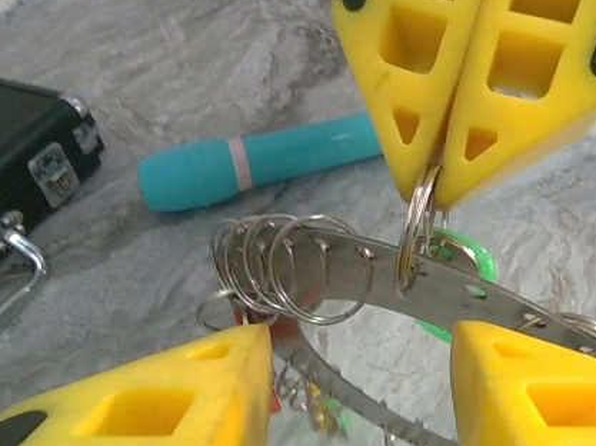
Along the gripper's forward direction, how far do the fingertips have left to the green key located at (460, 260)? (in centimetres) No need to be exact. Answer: 3 centimetres
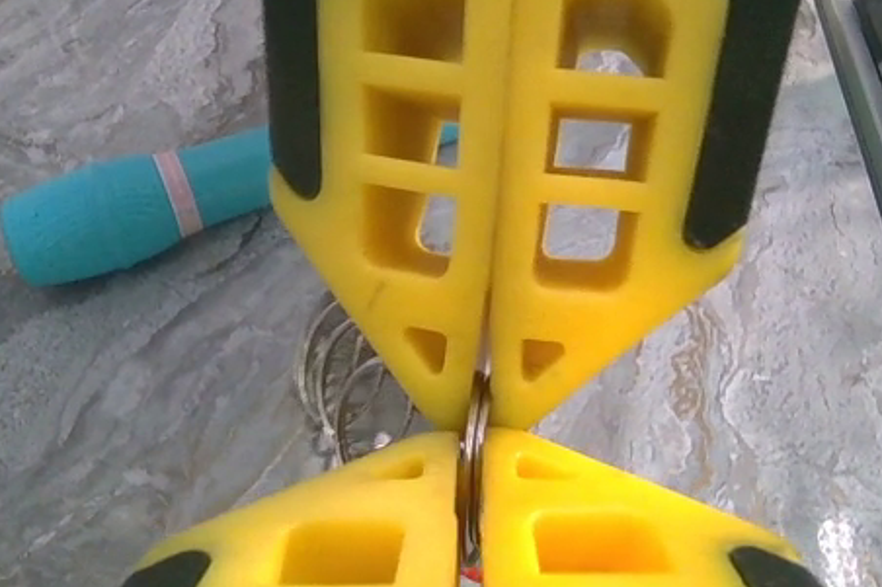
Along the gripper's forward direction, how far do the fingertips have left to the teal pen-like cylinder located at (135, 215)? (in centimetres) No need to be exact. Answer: 20 centimetres
